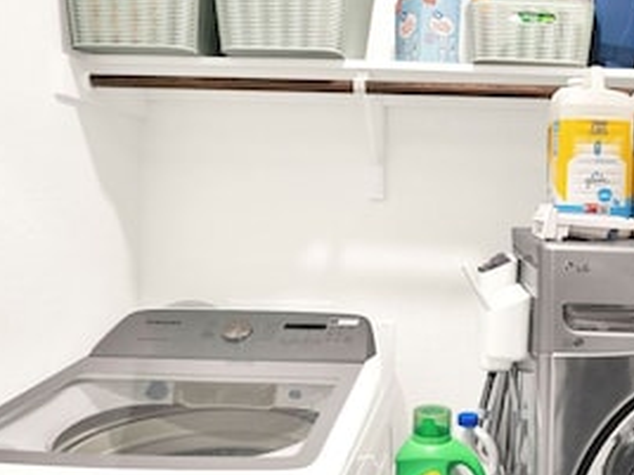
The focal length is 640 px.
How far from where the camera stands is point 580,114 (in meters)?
1.18

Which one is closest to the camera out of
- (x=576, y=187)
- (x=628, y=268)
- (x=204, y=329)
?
(x=628, y=268)

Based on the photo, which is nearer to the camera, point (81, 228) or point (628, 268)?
point (628, 268)

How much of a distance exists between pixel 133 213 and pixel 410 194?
80 cm

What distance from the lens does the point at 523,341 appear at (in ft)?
3.67

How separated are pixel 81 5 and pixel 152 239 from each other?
2.37ft

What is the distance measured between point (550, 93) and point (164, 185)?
3.83ft

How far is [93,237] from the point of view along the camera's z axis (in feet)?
5.98

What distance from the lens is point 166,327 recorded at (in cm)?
172

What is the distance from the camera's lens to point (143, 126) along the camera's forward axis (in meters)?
2.07

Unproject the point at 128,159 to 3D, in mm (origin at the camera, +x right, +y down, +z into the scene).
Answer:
(-502, -224, 1999)

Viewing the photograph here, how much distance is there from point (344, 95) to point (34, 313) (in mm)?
858

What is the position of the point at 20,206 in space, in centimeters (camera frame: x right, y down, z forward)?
(-59, -7, 154)

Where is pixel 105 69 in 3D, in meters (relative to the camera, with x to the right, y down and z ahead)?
(-0.48, -0.40, 1.69)

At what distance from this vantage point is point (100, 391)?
153 centimetres

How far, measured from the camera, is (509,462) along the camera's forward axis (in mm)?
1424

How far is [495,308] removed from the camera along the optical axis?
114 centimetres

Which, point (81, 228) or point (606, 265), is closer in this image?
point (606, 265)

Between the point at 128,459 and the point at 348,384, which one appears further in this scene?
the point at 348,384

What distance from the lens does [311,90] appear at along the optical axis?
166cm

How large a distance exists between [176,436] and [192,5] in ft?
3.05

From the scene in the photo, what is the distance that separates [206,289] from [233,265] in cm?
11

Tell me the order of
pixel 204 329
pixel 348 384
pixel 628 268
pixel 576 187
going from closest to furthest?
1. pixel 628 268
2. pixel 576 187
3. pixel 348 384
4. pixel 204 329
